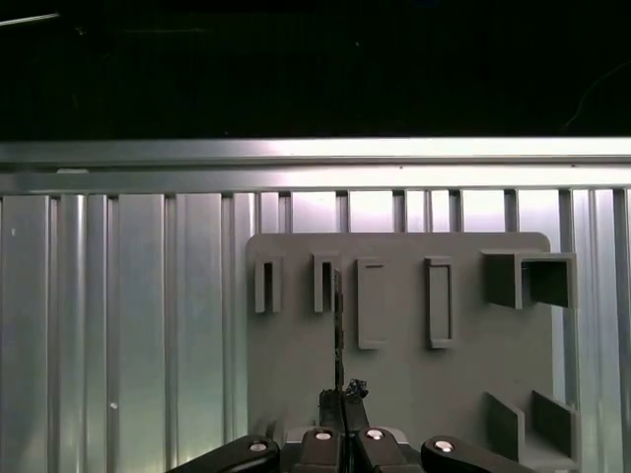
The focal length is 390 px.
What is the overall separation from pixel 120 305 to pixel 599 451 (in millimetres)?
348

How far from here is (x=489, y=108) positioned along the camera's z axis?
1.038 meters

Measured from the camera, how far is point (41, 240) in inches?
10.39

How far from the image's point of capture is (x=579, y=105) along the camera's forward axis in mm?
1050

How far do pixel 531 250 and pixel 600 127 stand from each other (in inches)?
41.43

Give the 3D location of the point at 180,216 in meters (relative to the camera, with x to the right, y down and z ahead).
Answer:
(-0.091, -0.018, 0.267)

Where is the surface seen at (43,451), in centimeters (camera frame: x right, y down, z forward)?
(-18.3, 14.2, 26.2)

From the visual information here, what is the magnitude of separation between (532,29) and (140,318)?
4.093ft

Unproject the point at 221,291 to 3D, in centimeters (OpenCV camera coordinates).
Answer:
(-6.3, 3.4, 26.6)

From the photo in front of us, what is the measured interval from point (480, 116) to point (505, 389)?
0.940 m

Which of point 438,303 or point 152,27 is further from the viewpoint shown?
point 152,27

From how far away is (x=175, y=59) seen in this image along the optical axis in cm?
101.5

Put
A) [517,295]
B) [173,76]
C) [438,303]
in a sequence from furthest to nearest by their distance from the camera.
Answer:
[173,76] → [438,303] → [517,295]

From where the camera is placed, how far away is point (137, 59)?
3.318ft

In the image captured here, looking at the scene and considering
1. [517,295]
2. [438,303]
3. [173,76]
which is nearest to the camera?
[517,295]

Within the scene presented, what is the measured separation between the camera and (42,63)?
1003 mm

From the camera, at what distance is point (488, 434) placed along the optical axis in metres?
0.259

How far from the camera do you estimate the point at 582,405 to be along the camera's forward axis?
0.272 meters

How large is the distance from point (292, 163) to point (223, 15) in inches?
37.70

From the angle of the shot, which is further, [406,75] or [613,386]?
[406,75]

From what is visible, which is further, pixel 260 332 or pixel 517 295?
pixel 260 332

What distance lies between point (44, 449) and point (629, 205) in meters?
0.441

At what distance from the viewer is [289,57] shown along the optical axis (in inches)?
40.44
